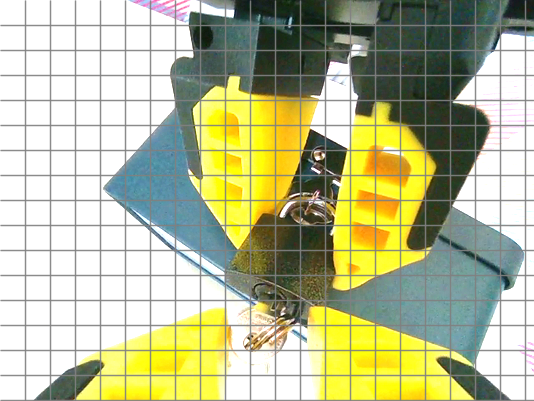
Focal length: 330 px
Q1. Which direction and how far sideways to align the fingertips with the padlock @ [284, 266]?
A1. 5 mm right

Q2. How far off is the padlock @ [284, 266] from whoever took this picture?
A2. 101 mm

